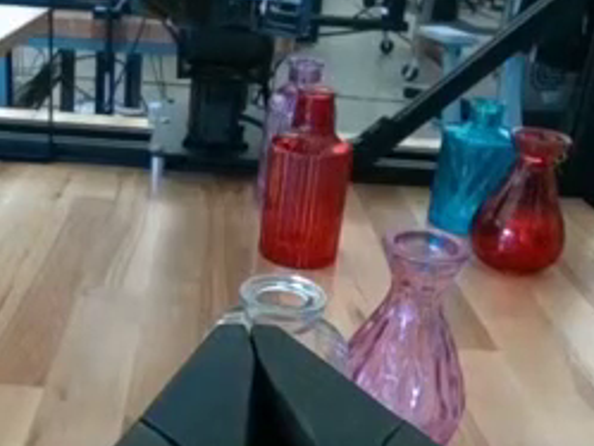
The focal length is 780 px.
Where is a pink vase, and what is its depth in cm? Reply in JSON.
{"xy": [406, 370], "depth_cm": 34.4}
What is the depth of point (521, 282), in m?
0.570
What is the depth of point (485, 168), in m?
0.626
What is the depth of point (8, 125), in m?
0.795
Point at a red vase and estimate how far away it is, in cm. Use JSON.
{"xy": [518, 223], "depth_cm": 57.2}
